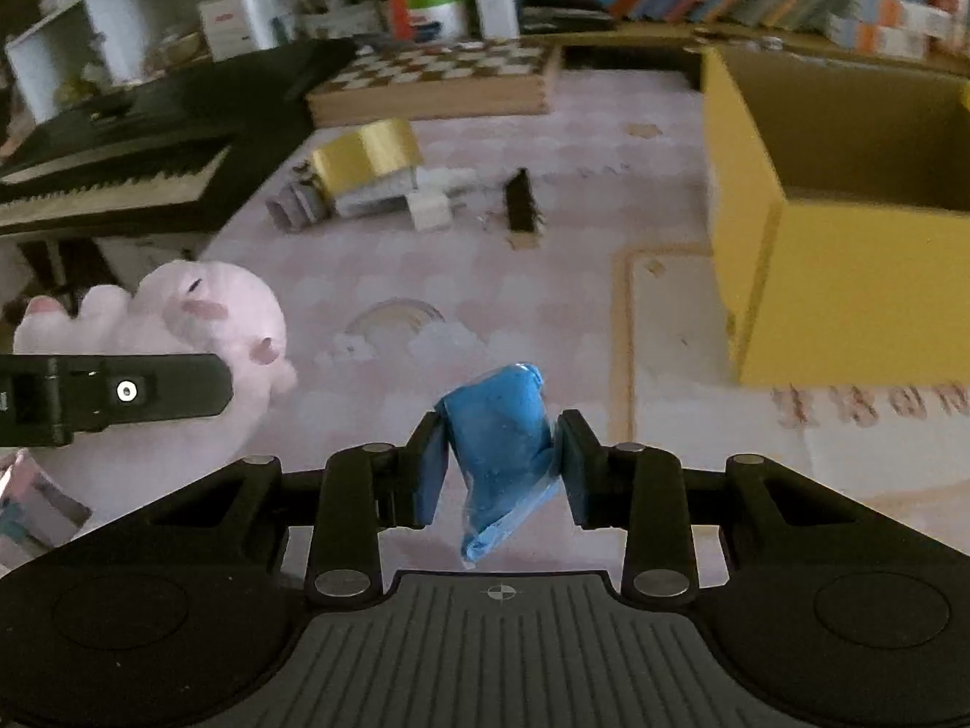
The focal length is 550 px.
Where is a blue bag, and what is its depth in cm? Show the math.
Location: (502, 431)
Opposite edges: (488, 375), (514, 529)
Size in the image = sqrt((514 - 488)^2 + (529 - 375)^2) = 156 px
Real size: about 3.8 cm
Distance = focal length * real size / size in the image = 550 * 3.8 / 156 = 13.4 cm
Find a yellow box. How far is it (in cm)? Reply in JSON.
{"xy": [903, 264], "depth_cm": 18.9}
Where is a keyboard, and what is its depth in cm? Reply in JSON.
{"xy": [116, 169], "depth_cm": 62.0}
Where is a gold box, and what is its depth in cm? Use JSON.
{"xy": [371, 154], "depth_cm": 39.5}
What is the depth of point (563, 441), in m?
0.12
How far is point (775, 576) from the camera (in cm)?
5.3
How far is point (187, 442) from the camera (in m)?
0.12
